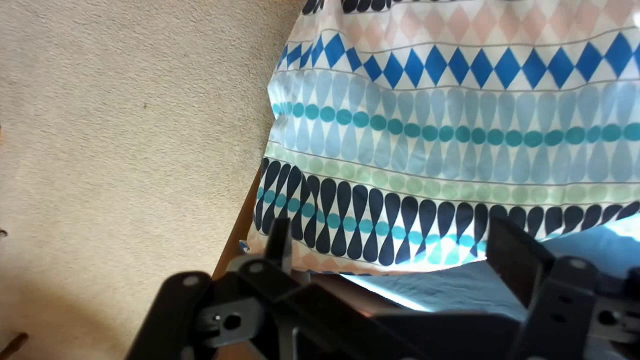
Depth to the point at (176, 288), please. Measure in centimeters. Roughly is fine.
Around 10 cm.

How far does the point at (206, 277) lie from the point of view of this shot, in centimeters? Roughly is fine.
Around 11 cm.

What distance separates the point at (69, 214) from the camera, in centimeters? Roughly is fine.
Around 108 cm.

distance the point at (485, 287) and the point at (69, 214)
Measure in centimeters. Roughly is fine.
Around 112 cm.

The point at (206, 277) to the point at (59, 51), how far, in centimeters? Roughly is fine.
Around 112 cm.

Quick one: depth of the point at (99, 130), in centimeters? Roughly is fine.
Around 101 cm.

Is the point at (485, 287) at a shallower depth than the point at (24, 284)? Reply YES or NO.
YES.

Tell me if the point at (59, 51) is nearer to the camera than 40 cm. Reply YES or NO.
NO.

